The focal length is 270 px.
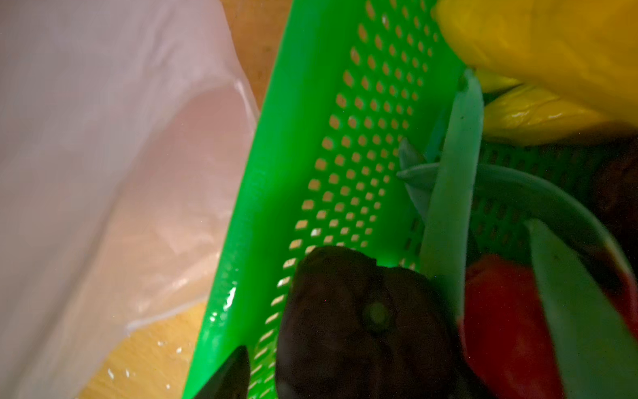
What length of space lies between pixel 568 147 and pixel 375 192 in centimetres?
9.3

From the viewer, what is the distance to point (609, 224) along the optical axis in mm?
104

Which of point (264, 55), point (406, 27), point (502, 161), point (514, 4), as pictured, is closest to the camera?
point (514, 4)

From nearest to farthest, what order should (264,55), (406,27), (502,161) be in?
(406,27), (502,161), (264,55)

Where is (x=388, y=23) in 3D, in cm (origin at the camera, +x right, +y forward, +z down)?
(2.6, 9.9, -6.1)

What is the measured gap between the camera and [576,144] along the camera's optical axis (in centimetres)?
11.4

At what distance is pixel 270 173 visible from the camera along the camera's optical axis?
0.09 meters

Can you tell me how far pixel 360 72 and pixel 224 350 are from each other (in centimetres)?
10.4

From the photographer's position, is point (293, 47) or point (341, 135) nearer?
point (293, 47)

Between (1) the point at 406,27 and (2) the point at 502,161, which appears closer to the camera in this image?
(1) the point at 406,27

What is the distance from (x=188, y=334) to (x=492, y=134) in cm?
26.4

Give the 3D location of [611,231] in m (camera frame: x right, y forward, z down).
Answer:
(0.120, 0.102, 0.012)

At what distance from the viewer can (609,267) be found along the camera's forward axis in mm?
88

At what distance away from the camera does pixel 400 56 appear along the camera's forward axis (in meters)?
0.11

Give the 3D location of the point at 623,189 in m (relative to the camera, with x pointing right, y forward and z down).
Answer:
(0.120, 0.098, -0.004)

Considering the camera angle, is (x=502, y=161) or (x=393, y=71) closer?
(x=393, y=71)

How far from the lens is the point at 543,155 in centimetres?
12.4

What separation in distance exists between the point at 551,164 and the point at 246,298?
14.8cm

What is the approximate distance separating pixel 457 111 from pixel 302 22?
6.4 cm

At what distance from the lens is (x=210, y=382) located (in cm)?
7.8

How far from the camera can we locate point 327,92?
9.3 cm

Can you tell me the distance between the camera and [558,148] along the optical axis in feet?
0.40

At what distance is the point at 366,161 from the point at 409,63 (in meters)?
0.04
